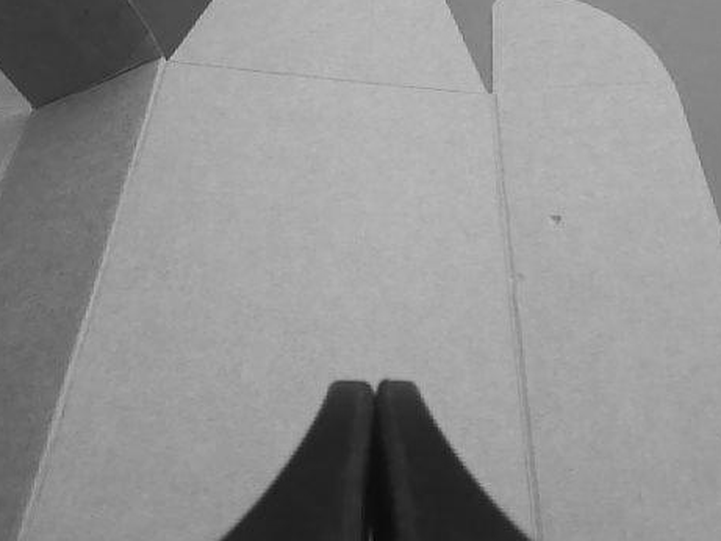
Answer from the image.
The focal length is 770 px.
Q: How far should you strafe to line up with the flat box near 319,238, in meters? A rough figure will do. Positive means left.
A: 0.02
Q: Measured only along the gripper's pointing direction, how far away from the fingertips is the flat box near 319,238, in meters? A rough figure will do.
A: 0.23
